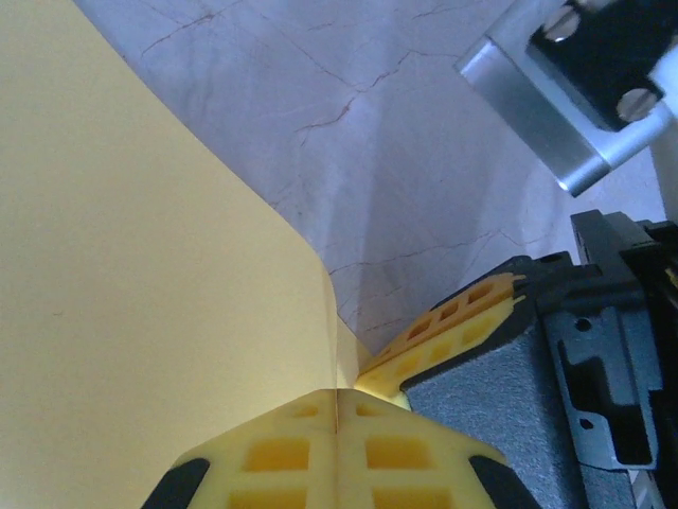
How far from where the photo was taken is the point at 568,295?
9.2 cm

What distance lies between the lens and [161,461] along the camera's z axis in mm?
113

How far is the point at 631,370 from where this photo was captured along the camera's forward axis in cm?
8.8

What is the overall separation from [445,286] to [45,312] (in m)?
0.14

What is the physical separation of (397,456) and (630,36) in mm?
85

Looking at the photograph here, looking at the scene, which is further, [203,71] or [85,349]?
[203,71]

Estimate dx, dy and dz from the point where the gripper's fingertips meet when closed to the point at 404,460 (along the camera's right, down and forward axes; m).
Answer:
(0.012, 0.001, -0.020)

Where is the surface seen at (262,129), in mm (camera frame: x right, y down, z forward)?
(-23, -42, 137)

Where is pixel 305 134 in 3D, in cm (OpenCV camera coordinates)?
(-1.0, -4.2, 14.5)

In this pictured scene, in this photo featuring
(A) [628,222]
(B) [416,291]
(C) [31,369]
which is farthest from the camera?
(B) [416,291]

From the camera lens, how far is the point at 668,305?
8.8 cm

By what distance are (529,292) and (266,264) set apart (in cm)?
7.7

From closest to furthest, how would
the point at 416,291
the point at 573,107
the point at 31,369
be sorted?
the point at 573,107
the point at 31,369
the point at 416,291

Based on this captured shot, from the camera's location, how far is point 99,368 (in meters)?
0.11

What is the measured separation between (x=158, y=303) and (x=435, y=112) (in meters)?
0.13

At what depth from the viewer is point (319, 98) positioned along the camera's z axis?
0.489ft

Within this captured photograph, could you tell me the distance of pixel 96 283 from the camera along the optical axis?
0.360ft

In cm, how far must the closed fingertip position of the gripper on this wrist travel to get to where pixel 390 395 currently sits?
2.3

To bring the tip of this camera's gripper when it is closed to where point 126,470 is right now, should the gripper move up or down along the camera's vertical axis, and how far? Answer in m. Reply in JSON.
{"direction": "down", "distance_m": 0.021}

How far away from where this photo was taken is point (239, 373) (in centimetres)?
12.6

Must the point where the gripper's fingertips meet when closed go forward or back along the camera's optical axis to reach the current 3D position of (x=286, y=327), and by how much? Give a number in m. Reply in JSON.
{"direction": "forward", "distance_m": 0.042}

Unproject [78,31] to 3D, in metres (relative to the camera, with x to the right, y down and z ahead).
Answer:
(-0.070, -0.062, 0.113)

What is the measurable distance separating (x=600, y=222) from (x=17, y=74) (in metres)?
0.17

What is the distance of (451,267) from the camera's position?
17.2cm

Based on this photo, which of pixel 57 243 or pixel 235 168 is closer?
pixel 57 243

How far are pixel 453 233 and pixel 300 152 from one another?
0.07m

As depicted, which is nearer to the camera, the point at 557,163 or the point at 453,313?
the point at 557,163
